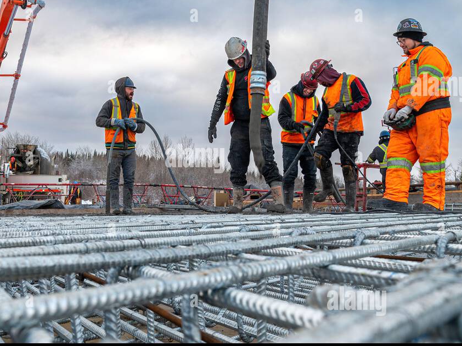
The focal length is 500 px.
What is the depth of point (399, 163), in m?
4.984
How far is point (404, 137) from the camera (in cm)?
497.7
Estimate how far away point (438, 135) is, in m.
4.679
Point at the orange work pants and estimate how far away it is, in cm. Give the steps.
Location: (422, 151)
Edge pixels: (406, 202), (435, 109)
Apparent span = sqrt((435 - 406)^2 + (202 - 109)^2) = 97 px
Physical span ≈ 93.1 cm
Depth = focal length * physical span / apparent span = 500 * 93.1 / 97 = 479.9 cm
